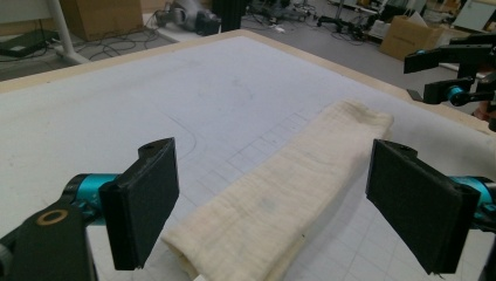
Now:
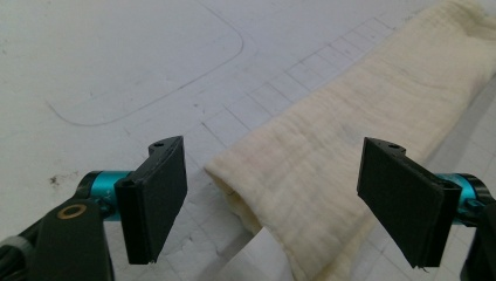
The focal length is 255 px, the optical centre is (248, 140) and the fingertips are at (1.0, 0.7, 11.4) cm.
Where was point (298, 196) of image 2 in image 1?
[228, 252]
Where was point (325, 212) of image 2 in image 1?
[247, 261]
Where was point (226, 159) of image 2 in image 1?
[176, 230]
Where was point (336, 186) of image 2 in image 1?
[255, 242]
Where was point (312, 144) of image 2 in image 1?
[240, 214]
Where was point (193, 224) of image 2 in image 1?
out of view
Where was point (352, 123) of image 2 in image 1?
[269, 196]
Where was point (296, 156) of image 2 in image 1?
[228, 223]
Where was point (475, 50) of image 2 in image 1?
[362, 133]
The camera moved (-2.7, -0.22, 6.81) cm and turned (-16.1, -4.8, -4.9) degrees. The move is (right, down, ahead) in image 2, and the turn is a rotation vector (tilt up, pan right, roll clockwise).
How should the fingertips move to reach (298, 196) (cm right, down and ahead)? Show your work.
In image 1: (228, 252)
Lens distortion: small
With the camera's turn undone = (228, 252) rotated by (16.1, 4.8, 4.9) degrees = (244, 173)
Parallax in x = 244 − 298 = -54 px
Pixels from centre = 244 − 248 = -4 px
Depth = (focal length × move right − pixels from centre × move ahead) / parallax = (255 × (-2.7) − (-4) × 6.81) / (-54) = (-688.5 − (-27.24)) / (-54) = -661.26 / (-54) = 12.2 cm
Right of the camera = (x − centre x) × depth / focal length = (298 − 248) × 12.2 / 255 = 2.4 cm
Down from the camera = (y − centre y) × depth / focal length = (196 − 140) × 12.2 / 255 = 2.7 cm
From the fingertips = (right, down, depth) − fingertips = (2.4, 2.7, 12.2) − (1.0, 0.7, 11.4) = (1.4, 2.0, 0.8) cm
Between the fingers? no
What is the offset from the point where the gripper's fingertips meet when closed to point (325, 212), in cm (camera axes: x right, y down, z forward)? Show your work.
In image 1: (247, 261)
Lens distortion: small
With the camera's turn undone = (247, 261) rotated by (16.1, 4.8, 4.9) degrees = (261, 182)
Parallax in x = 261 − 325 = -64 px
Pixels from centre = 261 − 248 = 13 px
Depth = (focal length × move right − pixels from centre × move ahead) / parallax = (255 × (-2.7) − 13 × 6.81) / (-64) = (-688.5 − 88.53) / (-64) = -777.03 / (-64) = 12.1 cm
Right of the camera = (x − centre x) × depth / focal length = (325 − 248) × 12.1 / 255 = 3.7 cm
Down from the camera = (y − centre y) × depth / focal length = (212 − 140) × 12.1 / 255 = 3.4 cm
From the fingertips = (right, down, depth) − fingertips = (3.7, 3.4, 12.1) − (1.0, 0.7, 11.4) = (2.7, 2.7, 0.7) cm
Between the fingers? no
